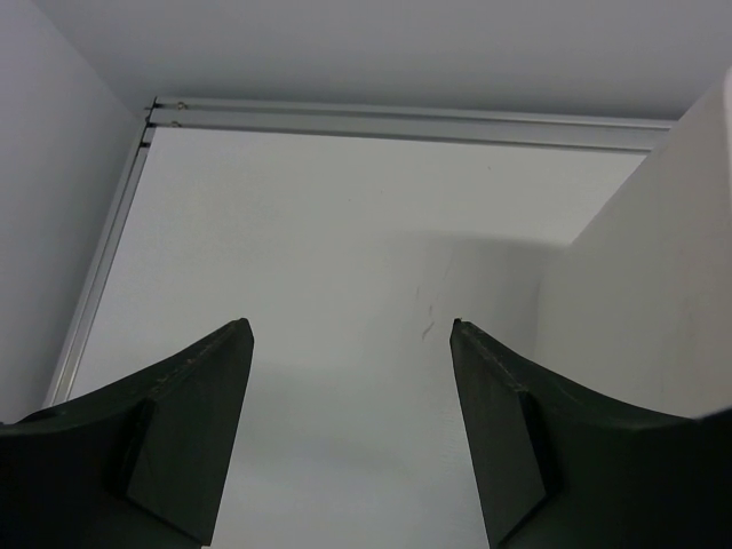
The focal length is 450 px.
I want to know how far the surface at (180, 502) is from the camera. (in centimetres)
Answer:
It's roughly 9.5 centimetres from the lens.
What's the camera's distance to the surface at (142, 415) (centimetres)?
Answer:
Roughly 8.0 centimetres.
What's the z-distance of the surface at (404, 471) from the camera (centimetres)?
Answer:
About 39.5 centimetres from the camera.
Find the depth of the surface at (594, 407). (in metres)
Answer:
Close to 0.075 metres.
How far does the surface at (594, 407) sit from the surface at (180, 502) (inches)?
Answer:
Straight line: 3.4 inches.
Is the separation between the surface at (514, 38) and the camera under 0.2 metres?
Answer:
nope
